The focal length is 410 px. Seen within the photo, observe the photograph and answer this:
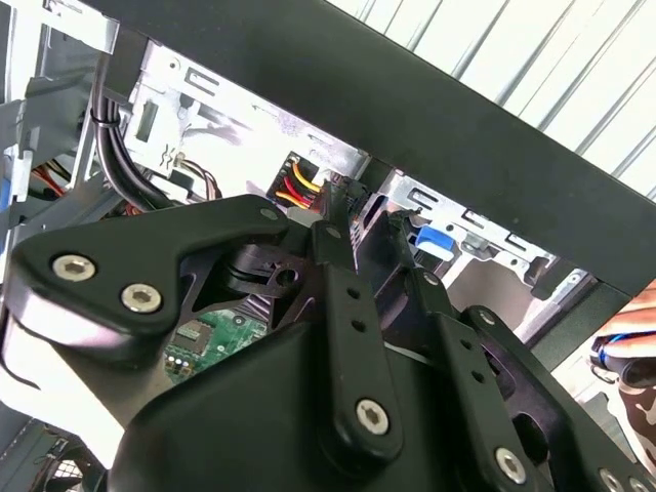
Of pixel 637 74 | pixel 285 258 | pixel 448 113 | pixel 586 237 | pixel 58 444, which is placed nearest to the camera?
pixel 285 258

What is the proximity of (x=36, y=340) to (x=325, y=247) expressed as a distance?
67 millimetres

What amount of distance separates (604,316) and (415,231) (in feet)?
0.298

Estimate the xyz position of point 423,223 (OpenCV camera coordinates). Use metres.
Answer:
(0.042, -0.008, 0.176)

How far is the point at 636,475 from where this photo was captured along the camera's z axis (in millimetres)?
81

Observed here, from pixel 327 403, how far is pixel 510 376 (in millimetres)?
62

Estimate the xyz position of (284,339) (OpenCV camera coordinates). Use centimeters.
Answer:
(-0.8, 1.9, 7.9)

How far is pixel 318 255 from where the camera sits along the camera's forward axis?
10.5cm

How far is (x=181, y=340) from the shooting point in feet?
1.313

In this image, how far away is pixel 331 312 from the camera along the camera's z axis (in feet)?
0.271

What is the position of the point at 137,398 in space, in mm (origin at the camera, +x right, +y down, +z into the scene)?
(-30, 25, 64)

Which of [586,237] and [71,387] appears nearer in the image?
[71,387]

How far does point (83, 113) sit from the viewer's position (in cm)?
29.4

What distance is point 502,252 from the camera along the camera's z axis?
0.181 metres

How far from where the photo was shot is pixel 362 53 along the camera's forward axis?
0.131 metres

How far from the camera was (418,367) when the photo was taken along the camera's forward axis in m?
0.089

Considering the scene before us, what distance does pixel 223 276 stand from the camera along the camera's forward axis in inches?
4.08

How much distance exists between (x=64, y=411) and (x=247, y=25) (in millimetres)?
116

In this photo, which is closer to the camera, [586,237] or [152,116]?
[586,237]

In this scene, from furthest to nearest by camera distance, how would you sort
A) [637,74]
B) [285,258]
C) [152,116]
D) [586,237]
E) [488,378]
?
[637,74] → [152,116] → [586,237] → [285,258] → [488,378]

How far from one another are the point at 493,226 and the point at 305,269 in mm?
91

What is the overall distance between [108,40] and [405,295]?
0.128 m

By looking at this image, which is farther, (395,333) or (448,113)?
(448,113)
